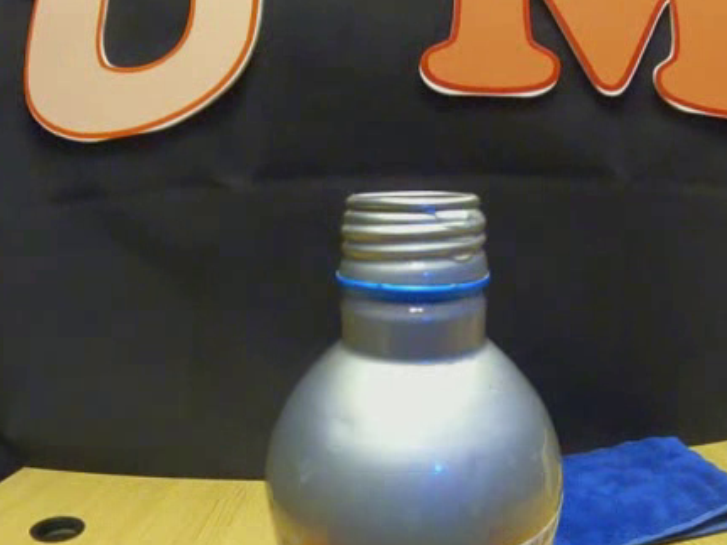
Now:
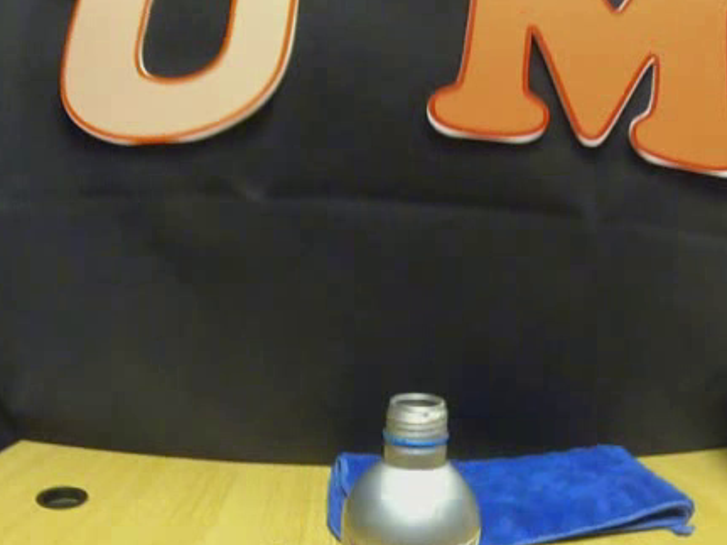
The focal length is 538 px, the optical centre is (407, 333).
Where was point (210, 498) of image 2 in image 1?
[217, 522]
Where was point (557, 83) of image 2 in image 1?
[564, 30]
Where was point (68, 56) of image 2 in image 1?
[29, 58]
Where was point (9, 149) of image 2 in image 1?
out of view
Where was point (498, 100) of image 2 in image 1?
[499, 53]
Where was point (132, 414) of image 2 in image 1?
[132, 433]
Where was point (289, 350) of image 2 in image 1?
[292, 352]
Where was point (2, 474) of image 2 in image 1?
[1, 505]
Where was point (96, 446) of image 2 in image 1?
[99, 470]
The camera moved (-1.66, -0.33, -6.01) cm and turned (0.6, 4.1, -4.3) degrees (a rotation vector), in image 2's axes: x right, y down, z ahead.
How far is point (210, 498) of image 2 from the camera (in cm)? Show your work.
In image 1: (217, 522)
Lens distortion: too large to triangulate
Estimated depth ≈ 42.6 cm
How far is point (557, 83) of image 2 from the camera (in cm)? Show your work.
In image 1: (564, 30)
Lens distortion: too large to triangulate
Estimated depth ≈ 41.3 cm
